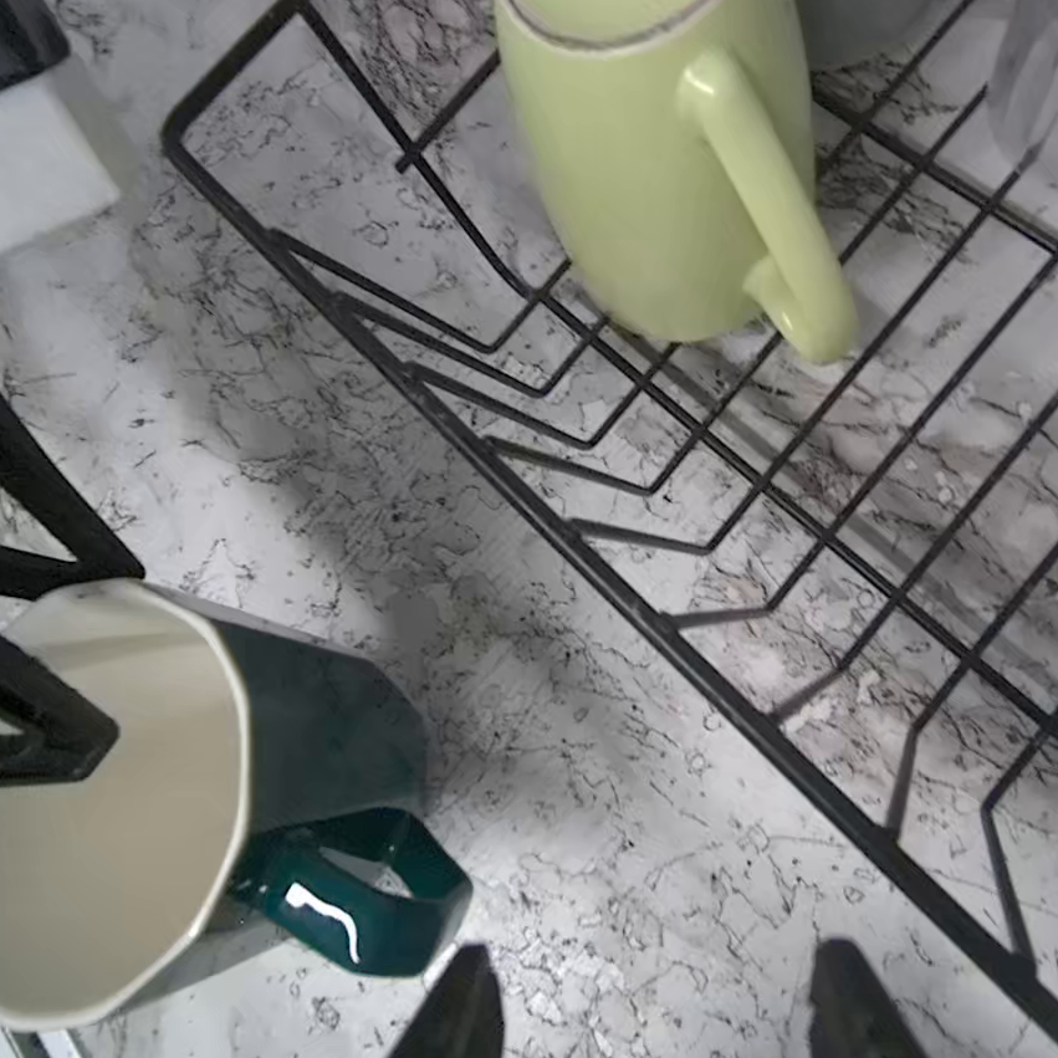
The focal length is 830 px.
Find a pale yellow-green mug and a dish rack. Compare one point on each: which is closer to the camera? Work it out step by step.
Pale yellow-green mug: at (653, 59), depth ≈ 17.9 cm
Dish rack: at (802, 468), depth ≈ 27.7 cm
Comparison: 17.9 < 27.7
Answer: pale yellow-green mug
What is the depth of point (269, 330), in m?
0.340
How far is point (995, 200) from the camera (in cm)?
27.0
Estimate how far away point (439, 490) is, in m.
0.306
